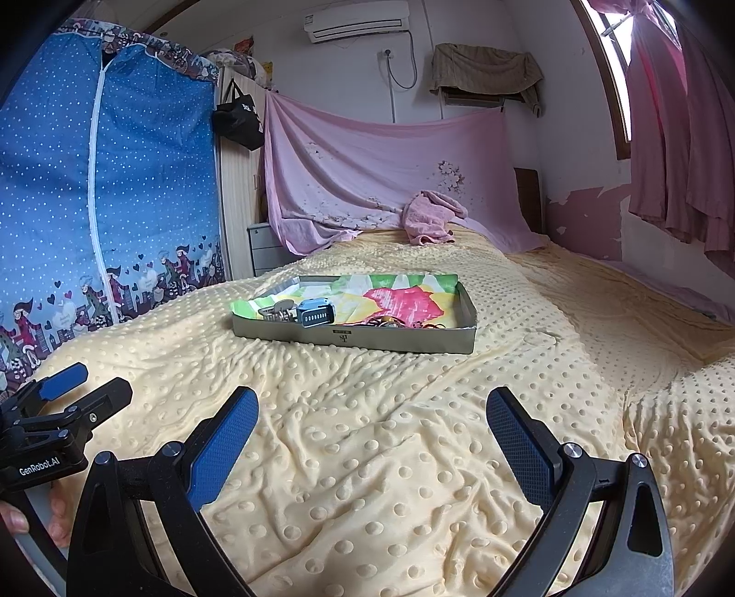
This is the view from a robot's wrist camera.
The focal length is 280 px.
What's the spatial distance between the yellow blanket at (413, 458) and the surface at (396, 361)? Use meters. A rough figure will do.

Just about 0.15 m.

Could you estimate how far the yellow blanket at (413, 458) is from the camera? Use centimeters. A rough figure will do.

The depth is 18 cm.

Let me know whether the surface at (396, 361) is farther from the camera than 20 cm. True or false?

True

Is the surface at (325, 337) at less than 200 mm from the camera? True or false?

False

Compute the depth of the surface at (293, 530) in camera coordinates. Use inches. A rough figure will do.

It's roughly 5 in from the lens.

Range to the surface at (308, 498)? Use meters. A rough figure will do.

0.16 m or so.

